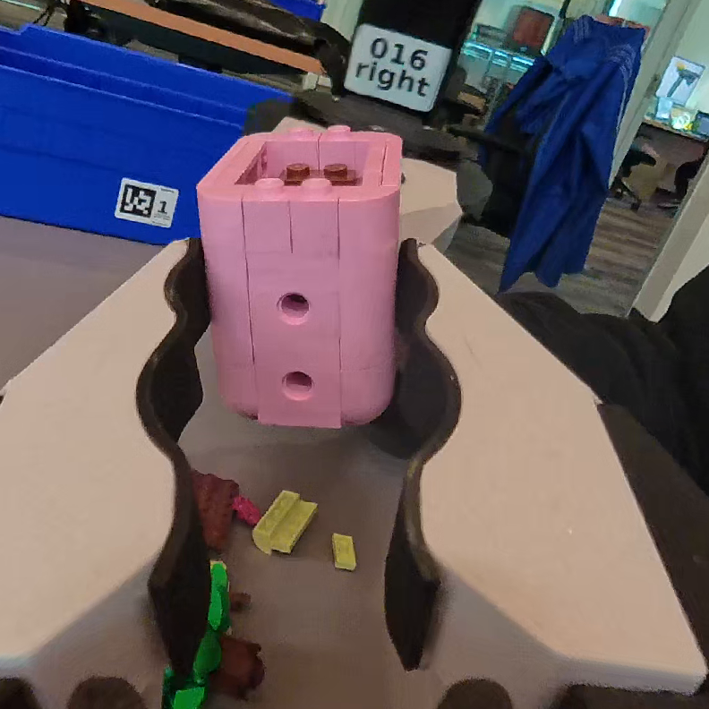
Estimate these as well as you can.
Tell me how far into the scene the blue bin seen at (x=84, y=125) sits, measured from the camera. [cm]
45.3 centimetres
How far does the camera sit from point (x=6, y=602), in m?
0.067 metres
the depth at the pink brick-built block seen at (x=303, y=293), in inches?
5.1 inches
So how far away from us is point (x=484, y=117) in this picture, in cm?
270.9 centimetres
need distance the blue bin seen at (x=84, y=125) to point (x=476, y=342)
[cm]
42.6 centimetres
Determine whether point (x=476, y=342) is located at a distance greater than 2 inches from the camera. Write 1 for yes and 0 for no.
1
